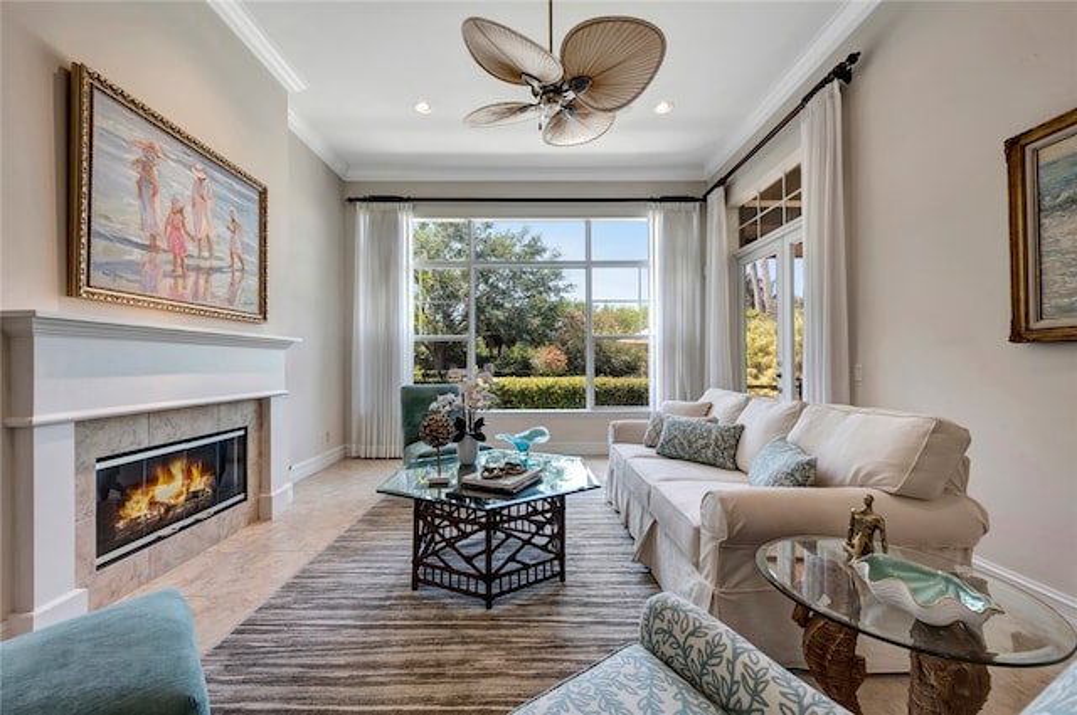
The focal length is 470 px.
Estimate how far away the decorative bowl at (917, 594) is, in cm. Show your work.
Edges: (851, 562), (1000, 612)
Real size: about 36.1 cm
Size in pixels = sqrt((1000 - 851)^2 + (612 - 562)^2) = 157 px
Distance = focal length * real size / size in pixels = 470 * 36.1 / 157 = 108.1 cm
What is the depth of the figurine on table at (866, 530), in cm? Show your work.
Edges: (866, 494), (866, 556)
Real size: about 16.5 cm
Size in pixels = 556 - 494 = 62 px
Distance = focal length * real size / size in pixels = 470 * 16.5 / 62 = 125.1 cm
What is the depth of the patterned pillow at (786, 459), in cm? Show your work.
Edges: (750, 466), (816, 466)
Real size: about 28.6 cm
Size in pixels = 816 - 750 = 66 px
Distance = focal length * real size / size in pixels = 470 * 28.6 / 66 = 203.7 cm
